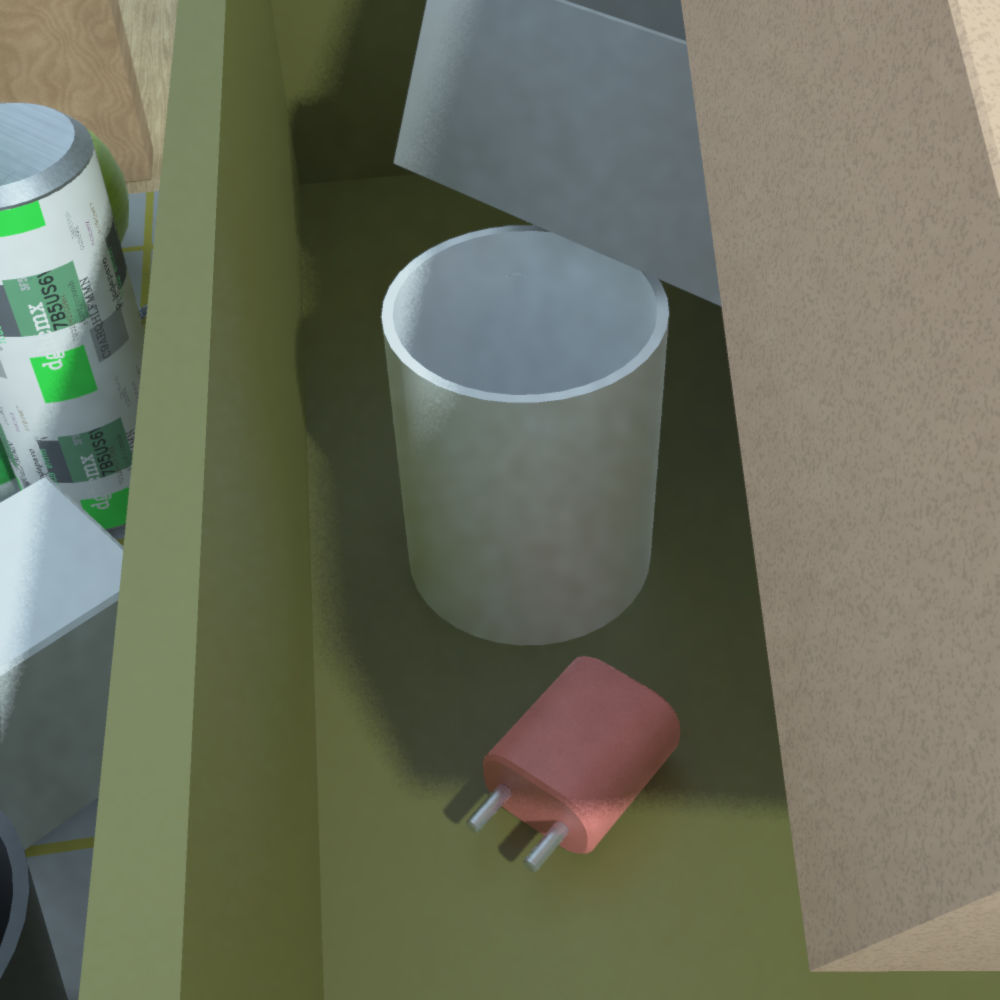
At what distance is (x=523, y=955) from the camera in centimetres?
34.8

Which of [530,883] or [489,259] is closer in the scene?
[530,883]

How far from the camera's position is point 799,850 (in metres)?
0.206

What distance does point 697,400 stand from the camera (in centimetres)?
49.4

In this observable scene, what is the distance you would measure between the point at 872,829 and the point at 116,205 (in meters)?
0.430

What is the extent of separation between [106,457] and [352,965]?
7.11 inches

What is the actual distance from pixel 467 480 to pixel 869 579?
19.3 cm

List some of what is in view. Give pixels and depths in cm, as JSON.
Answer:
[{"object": "can", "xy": [65, 316], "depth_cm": 39.5}, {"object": "charger", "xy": [578, 758], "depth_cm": 35.9}]

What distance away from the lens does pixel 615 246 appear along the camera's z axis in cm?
37.7

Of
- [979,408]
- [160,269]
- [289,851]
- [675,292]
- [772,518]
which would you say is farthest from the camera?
[675,292]

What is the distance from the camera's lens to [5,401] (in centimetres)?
41.6

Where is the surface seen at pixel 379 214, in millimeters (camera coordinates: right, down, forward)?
(-51, -121, 582)

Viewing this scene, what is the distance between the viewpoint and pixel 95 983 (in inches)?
6.73

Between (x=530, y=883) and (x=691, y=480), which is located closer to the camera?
(x=530, y=883)

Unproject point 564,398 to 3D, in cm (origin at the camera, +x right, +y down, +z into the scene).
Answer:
(1.6, -2.6, 34.8)

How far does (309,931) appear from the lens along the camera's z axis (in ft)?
1.064

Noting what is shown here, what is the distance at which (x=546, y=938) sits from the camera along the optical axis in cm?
35.1

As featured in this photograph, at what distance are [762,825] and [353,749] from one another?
0.383 ft
